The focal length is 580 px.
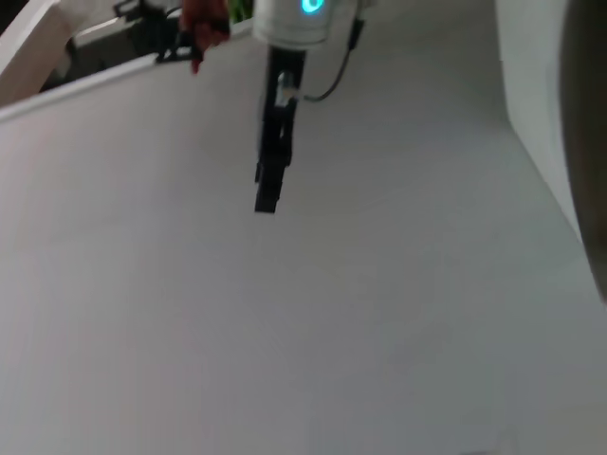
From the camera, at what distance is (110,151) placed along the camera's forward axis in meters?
0.965

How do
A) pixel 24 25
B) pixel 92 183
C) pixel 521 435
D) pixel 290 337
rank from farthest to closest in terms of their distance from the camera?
pixel 24 25, pixel 92 183, pixel 290 337, pixel 521 435

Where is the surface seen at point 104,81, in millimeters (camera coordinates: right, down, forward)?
(-361, -280, 1093)

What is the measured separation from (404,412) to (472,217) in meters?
0.240

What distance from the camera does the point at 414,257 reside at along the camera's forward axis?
658mm

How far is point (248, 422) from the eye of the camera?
1.997 feet

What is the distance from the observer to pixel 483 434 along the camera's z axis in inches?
20.27

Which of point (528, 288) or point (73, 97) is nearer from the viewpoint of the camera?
point (528, 288)

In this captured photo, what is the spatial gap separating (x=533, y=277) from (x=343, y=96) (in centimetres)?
39.8

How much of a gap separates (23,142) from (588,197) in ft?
3.385

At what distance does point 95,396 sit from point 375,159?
0.456 metres

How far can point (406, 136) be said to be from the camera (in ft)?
2.527

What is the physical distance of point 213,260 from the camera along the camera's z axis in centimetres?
75.6

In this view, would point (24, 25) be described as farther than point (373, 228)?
Yes

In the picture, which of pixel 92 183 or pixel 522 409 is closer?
pixel 522 409

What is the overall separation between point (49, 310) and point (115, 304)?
0.349 ft

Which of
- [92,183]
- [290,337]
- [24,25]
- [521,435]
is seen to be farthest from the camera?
[24,25]

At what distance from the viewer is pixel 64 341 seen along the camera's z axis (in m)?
0.761

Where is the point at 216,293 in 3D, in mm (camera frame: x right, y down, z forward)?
(-101, 80, 724)

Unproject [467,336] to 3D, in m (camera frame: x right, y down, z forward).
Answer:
(0.170, 0.107, 0.583)

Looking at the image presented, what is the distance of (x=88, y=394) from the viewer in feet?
2.295

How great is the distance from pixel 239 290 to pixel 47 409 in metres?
0.271

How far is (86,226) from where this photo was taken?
2.880ft
